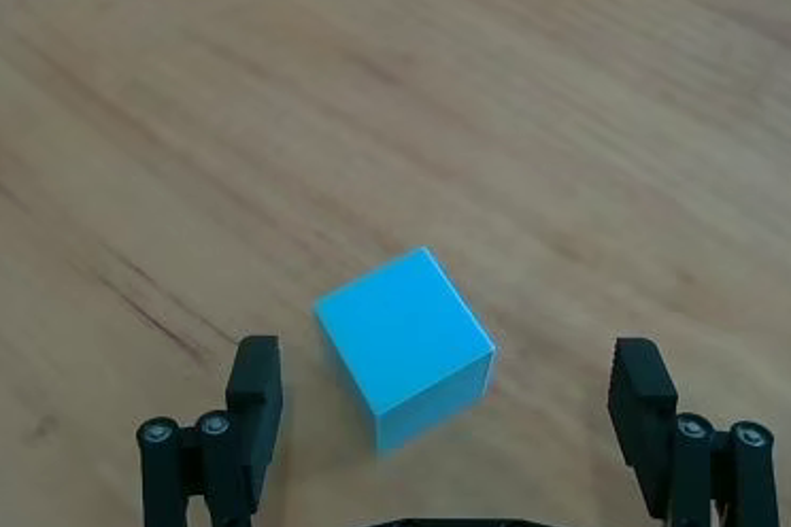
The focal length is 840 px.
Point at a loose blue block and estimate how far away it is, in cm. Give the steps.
Pixel: (407, 349)
Opposite edges: (370, 273), (446, 415)
Size in the image = √((446 - 370)² + (415 - 273)²) = 161 px
True size ≈ 3.8 cm
Distance = focal length × true size / size in the image = 840 × 3.8 / 161 = 19.8 cm
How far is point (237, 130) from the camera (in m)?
0.252
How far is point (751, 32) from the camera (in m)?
0.275
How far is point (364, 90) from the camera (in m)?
0.261
